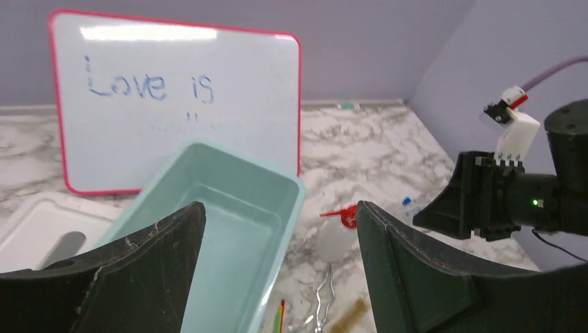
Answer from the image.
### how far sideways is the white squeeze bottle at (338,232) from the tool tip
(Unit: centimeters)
Right 7.8cm

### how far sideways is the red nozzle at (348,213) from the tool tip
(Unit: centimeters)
Right 9.2cm

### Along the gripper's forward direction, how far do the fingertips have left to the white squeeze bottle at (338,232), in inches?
Approx. 6.4in

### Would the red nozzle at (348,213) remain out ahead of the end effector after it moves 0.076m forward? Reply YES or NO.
YES

